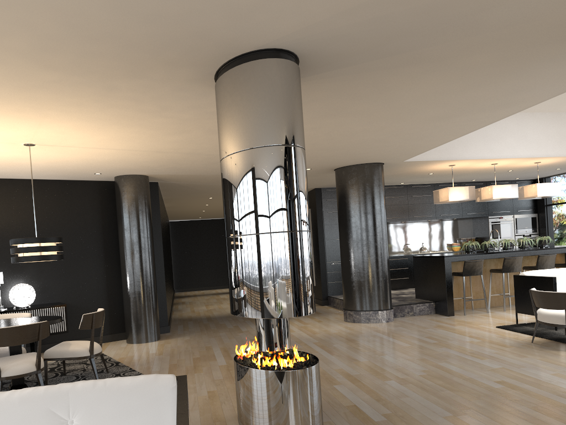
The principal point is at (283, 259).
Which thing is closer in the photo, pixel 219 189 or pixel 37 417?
pixel 37 417

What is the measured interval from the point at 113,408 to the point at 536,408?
320cm

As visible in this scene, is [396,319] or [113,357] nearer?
[113,357]

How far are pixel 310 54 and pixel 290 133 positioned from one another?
615mm

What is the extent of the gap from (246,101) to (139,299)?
5.27m

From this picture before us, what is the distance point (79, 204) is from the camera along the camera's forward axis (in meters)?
8.06

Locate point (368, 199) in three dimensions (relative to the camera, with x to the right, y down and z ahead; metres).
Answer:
(1.46, -1.02, 8.33)

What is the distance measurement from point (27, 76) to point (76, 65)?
1.42ft

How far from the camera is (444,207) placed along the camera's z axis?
39.2ft

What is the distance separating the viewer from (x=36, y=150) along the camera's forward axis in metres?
5.82

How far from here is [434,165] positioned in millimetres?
9107

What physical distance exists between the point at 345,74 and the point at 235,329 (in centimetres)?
567

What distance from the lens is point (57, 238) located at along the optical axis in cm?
546

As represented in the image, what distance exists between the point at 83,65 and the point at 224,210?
55.0 inches

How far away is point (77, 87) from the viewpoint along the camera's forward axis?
3821mm

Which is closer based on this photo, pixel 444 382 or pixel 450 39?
pixel 450 39

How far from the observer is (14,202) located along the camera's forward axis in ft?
24.7

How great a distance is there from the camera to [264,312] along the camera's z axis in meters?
3.40

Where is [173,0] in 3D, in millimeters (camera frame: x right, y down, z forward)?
(-588, -1387, 2615)

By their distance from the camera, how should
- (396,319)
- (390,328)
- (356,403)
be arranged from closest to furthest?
(356,403), (390,328), (396,319)

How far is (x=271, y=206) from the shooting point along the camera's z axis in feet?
11.0

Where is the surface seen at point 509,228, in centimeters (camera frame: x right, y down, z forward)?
(573, -78, 1233)

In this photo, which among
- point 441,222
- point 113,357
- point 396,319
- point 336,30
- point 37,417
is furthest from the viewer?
point 441,222
